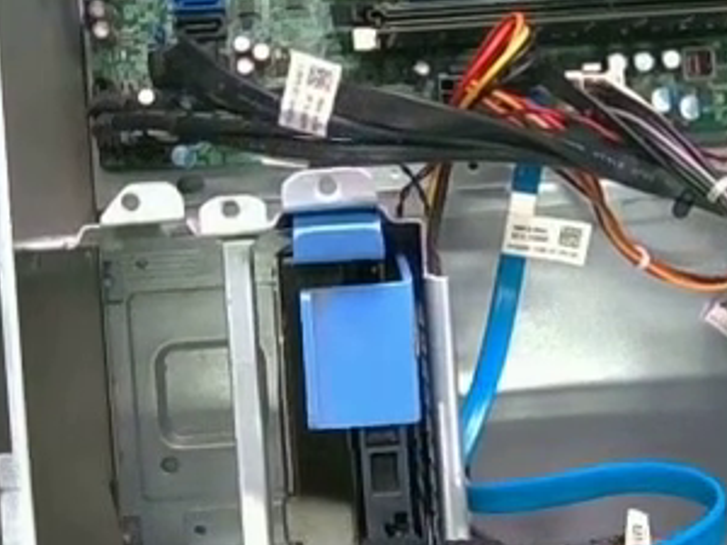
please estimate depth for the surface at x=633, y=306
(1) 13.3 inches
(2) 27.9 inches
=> (1)
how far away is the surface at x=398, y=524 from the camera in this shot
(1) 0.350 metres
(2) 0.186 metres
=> (2)
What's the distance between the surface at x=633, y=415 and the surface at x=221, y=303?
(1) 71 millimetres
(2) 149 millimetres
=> (2)
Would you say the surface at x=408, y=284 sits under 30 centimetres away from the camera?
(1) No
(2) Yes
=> (2)
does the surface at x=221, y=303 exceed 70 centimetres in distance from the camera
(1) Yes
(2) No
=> (2)
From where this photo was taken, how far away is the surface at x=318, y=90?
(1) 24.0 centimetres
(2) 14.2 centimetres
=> (1)
